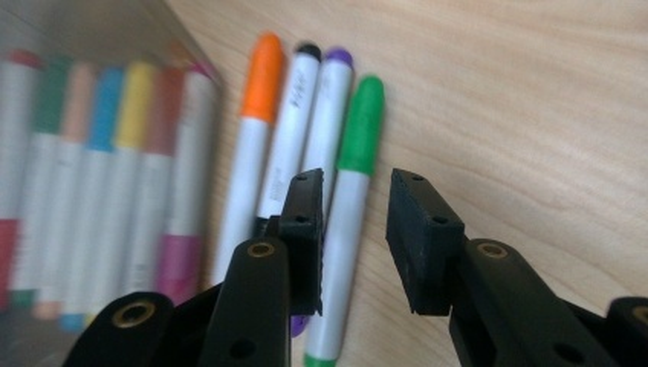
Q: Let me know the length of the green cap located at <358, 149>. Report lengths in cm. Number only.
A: 4.5
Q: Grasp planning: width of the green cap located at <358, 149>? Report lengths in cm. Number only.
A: 1.5
